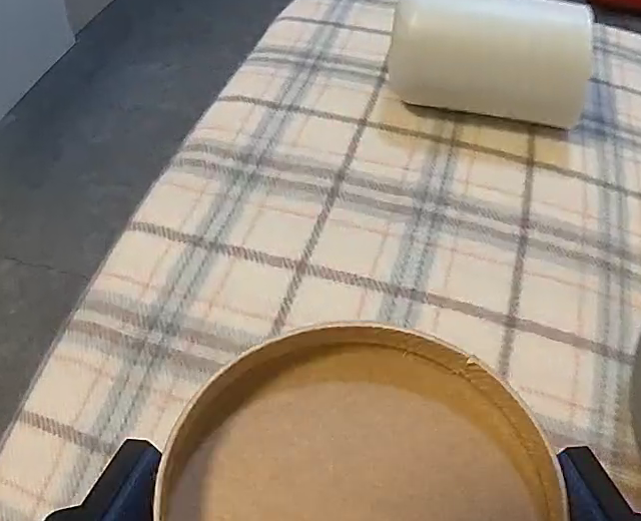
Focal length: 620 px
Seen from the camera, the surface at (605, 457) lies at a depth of 0.21 metres.
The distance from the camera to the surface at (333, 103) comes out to 0.34 metres.
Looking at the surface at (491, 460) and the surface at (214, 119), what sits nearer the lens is the surface at (491, 460).
